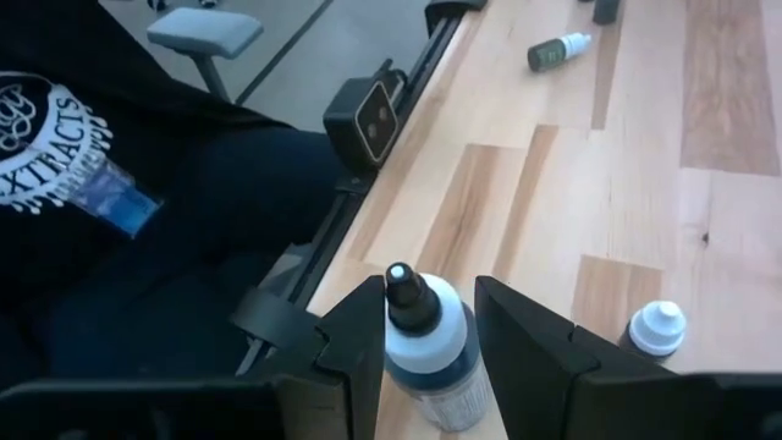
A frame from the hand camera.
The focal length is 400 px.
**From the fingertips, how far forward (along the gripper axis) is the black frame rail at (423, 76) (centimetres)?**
about 27.7 centimetres

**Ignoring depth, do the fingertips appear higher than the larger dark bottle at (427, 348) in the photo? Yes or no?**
yes

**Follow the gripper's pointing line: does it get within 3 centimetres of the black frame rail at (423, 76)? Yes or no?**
no

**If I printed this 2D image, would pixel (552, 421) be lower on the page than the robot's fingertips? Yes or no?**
yes

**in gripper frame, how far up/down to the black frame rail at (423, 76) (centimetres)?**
5.3 centimetres up

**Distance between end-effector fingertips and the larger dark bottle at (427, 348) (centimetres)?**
about 1.8 centimetres

